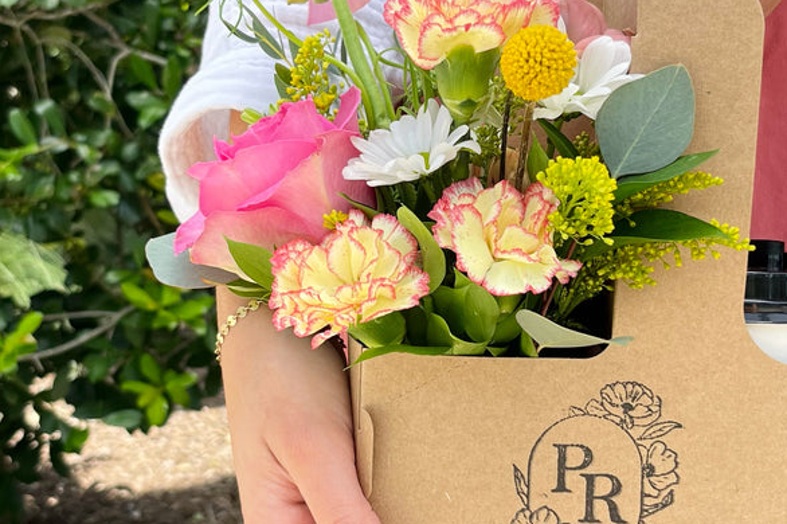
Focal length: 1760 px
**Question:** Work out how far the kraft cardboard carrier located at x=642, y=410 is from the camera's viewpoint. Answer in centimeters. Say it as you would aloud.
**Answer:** Seventy-four centimetres

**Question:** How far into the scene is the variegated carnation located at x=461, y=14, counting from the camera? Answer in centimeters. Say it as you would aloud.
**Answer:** Sixty-nine centimetres

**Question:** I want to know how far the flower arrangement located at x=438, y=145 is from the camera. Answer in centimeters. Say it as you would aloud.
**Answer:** Seventy-one centimetres

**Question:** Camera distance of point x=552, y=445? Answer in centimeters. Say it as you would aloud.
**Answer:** Seventy-four centimetres

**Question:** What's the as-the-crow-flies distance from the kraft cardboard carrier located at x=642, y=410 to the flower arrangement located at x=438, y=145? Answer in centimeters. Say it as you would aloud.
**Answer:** Fourteen centimetres

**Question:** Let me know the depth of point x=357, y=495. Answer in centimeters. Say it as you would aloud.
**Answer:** Seventy-six centimetres

